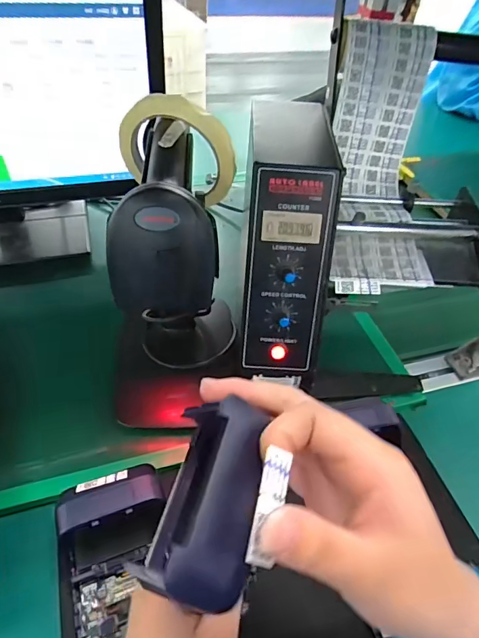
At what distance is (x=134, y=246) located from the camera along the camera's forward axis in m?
0.26

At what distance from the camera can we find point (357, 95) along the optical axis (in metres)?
0.39

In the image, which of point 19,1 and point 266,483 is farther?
point 19,1

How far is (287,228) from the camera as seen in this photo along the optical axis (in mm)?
351

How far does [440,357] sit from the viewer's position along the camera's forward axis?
1.708ft

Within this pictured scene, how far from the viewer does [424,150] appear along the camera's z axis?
1233mm

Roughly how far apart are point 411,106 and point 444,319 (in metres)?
0.35

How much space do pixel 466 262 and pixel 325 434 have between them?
30.7 centimetres

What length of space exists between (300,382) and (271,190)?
0.592ft

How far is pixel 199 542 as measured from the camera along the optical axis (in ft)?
0.51

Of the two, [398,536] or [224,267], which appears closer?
[398,536]

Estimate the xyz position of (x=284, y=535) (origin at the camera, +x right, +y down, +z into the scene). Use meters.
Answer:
(0.014, 0.070, 0.138)

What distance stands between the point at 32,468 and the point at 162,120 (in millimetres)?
319

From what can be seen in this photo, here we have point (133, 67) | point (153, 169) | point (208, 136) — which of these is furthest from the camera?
point (133, 67)

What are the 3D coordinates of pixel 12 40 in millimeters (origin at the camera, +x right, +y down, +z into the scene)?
(-214, -262, 406)

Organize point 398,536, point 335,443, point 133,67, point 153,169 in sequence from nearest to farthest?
point 398,536 < point 335,443 < point 153,169 < point 133,67

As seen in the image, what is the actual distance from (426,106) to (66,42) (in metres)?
1.08

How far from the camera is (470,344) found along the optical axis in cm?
51.1

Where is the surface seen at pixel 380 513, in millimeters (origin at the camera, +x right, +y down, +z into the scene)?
(51, 70, 155)

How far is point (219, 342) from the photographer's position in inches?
18.78

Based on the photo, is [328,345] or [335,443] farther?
[328,345]

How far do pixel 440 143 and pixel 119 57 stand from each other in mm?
1023

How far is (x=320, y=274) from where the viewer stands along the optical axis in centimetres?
36.9
